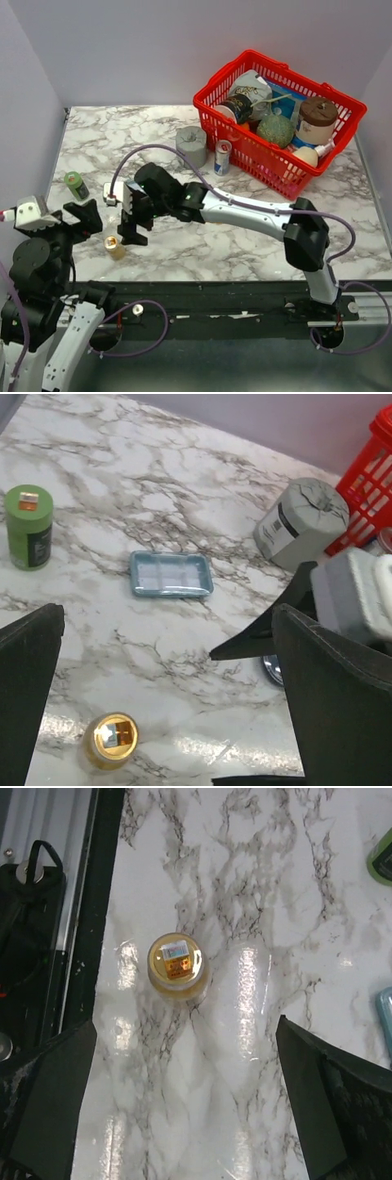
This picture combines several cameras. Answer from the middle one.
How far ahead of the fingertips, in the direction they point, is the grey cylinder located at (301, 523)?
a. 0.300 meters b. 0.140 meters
a
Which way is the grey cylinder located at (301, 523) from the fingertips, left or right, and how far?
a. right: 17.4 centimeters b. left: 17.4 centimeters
a
